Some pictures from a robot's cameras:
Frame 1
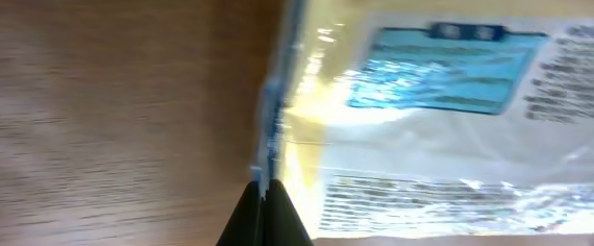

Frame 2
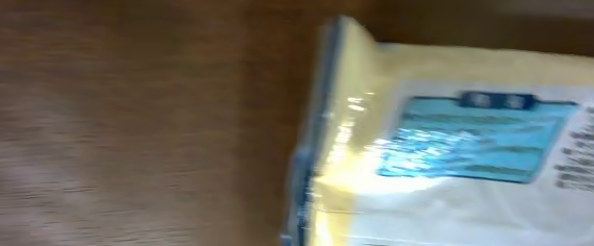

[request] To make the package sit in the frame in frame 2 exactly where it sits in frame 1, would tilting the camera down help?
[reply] yes
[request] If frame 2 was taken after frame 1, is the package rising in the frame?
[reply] no
